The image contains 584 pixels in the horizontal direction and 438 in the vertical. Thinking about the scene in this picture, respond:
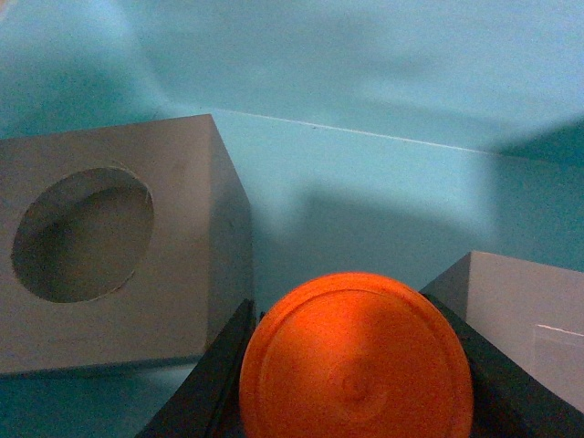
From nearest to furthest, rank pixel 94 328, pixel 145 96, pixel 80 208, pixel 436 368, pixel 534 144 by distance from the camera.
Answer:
pixel 436 368, pixel 94 328, pixel 80 208, pixel 534 144, pixel 145 96

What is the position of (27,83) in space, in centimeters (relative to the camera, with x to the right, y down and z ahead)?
(-10.8, -5.7, 14.7)

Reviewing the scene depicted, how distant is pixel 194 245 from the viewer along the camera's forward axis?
0.366ft

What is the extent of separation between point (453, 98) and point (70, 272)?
0.187 metres

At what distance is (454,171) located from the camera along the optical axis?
21.0 cm

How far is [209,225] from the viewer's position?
0.376 feet

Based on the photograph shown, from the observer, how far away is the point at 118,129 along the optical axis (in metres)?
0.130

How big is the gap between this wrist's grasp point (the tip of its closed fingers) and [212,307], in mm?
32

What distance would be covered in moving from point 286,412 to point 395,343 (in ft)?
0.085

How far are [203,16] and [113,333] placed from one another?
0.157 m

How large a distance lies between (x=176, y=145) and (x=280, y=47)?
92mm

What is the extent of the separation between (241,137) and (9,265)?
0.145 metres

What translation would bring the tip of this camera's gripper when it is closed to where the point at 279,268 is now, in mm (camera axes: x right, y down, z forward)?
(-15, 2, 95)

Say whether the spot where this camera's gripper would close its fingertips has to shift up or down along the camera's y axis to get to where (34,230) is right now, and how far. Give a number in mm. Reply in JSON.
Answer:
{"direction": "up", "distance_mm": 20}

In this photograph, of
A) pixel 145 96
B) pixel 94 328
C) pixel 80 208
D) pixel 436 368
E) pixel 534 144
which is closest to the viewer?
pixel 436 368

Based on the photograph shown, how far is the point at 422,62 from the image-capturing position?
17.1 centimetres

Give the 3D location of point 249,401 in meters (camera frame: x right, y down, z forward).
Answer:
(-0.008, 0.035, 0.072)

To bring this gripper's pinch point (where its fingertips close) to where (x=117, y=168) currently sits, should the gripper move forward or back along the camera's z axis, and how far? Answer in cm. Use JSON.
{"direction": "forward", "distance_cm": 2.3}

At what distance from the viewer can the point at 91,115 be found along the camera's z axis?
0.600 feet

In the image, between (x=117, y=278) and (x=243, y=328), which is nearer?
(x=243, y=328)

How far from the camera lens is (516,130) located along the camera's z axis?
19.2 cm

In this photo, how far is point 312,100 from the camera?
0.698 feet

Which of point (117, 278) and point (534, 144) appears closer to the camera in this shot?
point (117, 278)

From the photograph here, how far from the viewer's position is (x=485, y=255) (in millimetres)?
112

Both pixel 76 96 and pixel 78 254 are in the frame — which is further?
pixel 76 96

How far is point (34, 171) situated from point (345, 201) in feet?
0.479

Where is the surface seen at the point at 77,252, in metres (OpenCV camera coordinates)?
(-0.072, 0.010, 0.121)
